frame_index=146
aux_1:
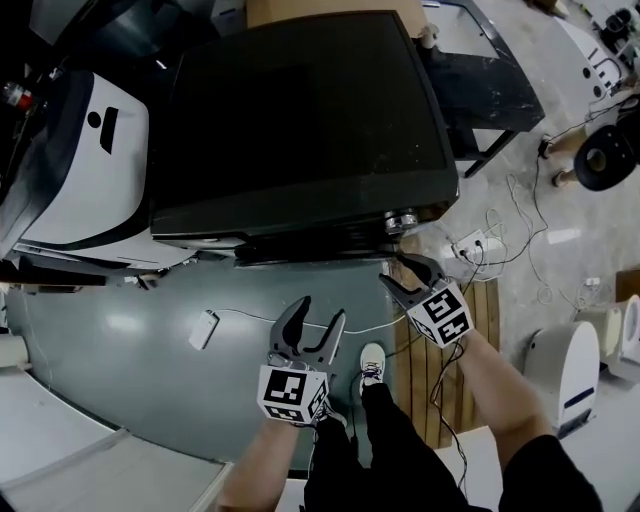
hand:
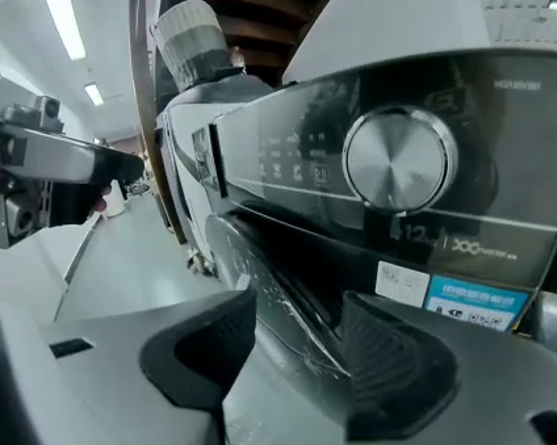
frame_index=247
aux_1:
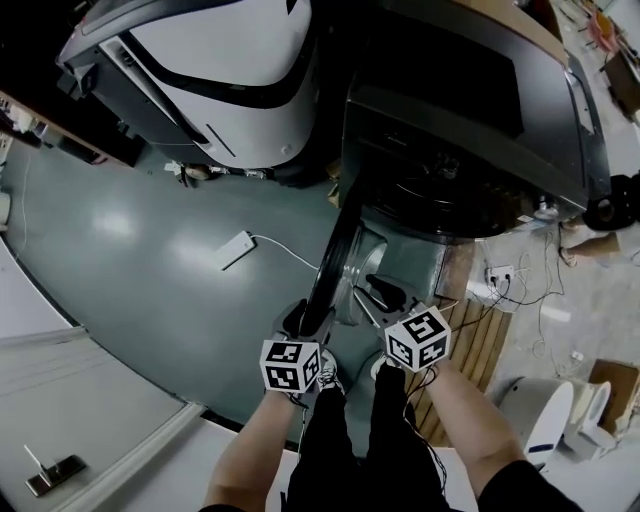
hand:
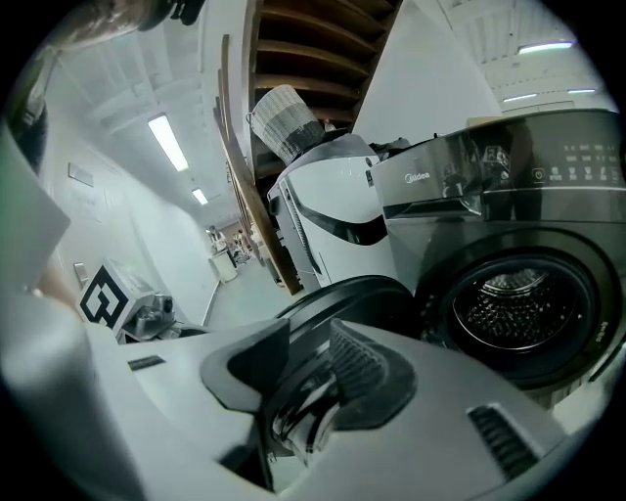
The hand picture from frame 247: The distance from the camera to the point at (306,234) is 76.5 cm.
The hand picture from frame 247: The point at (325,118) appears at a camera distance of 120.4 cm.
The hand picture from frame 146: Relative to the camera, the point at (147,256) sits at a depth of 176.3 cm.
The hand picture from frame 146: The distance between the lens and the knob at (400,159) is 9.0 cm.
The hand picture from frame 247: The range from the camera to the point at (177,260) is 205.4 cm.
